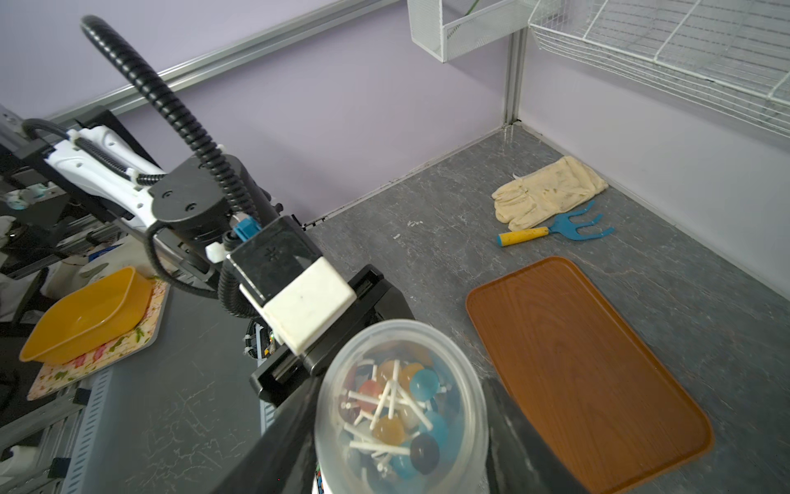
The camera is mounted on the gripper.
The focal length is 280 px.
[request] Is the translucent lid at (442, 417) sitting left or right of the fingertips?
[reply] right
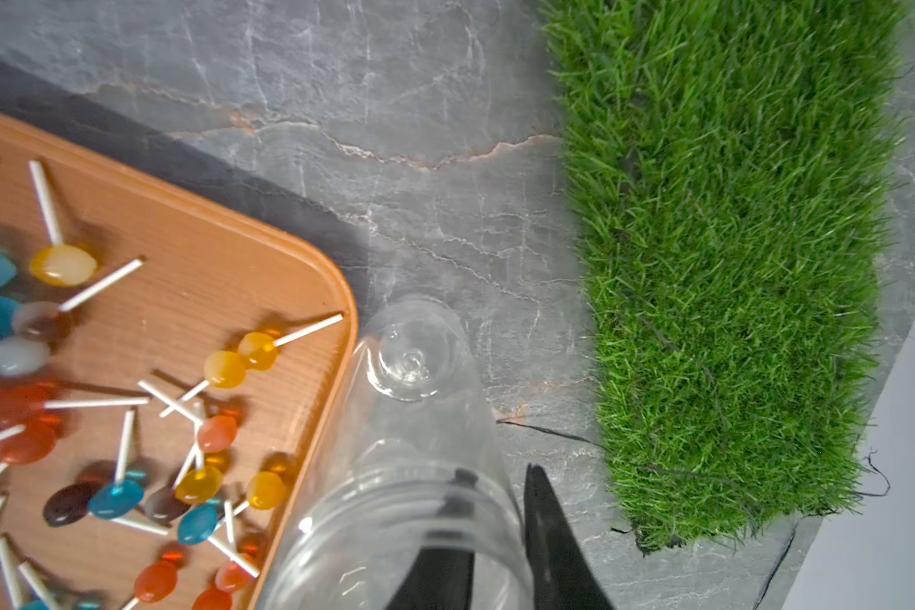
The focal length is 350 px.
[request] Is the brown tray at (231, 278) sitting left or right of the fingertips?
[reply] left
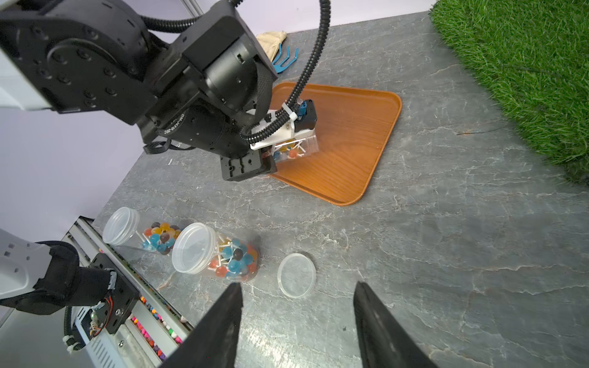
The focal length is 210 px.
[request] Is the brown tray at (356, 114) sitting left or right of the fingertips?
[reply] right
